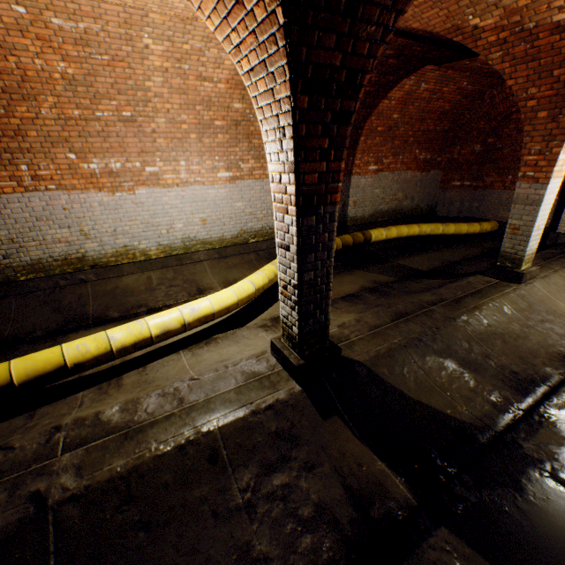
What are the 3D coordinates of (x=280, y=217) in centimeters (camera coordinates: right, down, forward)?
(-2, -65, 282)

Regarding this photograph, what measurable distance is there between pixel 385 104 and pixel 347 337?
7253 mm

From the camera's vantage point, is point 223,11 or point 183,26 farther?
point 183,26

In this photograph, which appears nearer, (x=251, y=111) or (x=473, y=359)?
(x=473, y=359)

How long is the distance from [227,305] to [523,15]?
591 centimetres

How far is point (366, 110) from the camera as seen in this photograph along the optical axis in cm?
781

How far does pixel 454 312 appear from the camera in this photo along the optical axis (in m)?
4.46

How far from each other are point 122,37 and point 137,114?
1.27 meters

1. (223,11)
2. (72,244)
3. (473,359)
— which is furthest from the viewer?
(72,244)

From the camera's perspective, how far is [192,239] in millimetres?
7105

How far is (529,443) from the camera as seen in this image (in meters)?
2.91

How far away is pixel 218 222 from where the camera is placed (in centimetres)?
729

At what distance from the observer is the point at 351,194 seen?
9.13 meters

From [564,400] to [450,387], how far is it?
1.39m

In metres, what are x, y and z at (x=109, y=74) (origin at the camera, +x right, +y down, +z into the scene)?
(-2.96, -3.55, 4.83)

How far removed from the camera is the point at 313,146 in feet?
7.69

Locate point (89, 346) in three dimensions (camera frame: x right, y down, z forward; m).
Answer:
(-2.43, 0.81, 3.55)

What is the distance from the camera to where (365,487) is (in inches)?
95.8

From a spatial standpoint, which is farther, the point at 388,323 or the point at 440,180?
the point at 440,180

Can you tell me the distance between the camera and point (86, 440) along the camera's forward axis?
2547 mm

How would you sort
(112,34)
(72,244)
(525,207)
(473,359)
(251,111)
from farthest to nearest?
(251,111) > (72,244) > (525,207) > (112,34) > (473,359)

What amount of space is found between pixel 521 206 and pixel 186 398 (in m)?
6.36

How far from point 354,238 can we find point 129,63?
636 cm
